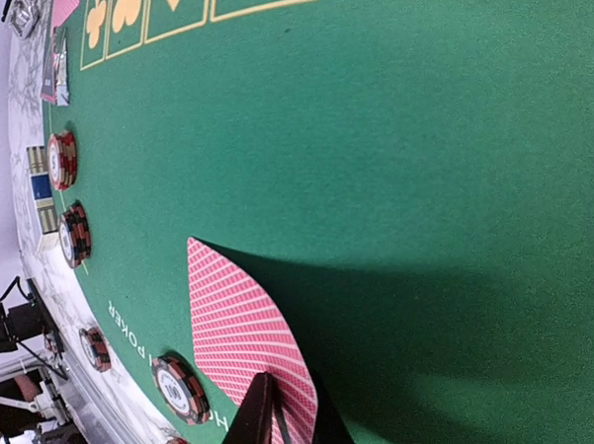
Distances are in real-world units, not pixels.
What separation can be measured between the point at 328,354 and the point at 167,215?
0.082 meters

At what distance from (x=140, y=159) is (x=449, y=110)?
123mm

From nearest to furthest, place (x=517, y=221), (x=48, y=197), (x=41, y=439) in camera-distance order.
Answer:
(x=517, y=221) < (x=48, y=197) < (x=41, y=439)

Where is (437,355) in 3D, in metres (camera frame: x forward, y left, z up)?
(0.073, -0.034, -0.032)

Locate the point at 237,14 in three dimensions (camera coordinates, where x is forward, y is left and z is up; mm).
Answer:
(89, 17, 63)

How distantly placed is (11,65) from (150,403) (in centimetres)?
62.0

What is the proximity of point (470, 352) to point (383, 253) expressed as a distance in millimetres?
32

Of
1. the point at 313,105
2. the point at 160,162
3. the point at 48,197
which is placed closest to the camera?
the point at 313,105

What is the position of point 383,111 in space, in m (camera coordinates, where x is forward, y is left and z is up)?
(0.070, -0.019, 0.024)

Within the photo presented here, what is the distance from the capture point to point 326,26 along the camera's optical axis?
0.240 ft

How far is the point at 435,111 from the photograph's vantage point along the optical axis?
63 millimetres

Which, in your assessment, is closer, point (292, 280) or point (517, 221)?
point (517, 221)

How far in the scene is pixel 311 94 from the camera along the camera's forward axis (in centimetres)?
8.0

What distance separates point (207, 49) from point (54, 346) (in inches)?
21.96

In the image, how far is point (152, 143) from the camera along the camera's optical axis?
0.128 metres

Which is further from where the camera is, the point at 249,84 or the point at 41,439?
the point at 41,439

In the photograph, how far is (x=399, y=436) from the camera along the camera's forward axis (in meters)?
0.082

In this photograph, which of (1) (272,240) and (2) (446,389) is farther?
(1) (272,240)

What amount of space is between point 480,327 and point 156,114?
0.129 m

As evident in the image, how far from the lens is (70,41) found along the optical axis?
181mm

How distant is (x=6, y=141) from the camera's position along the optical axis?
0.501 meters

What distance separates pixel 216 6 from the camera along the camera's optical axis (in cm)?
9.3

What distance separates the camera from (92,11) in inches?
6.04
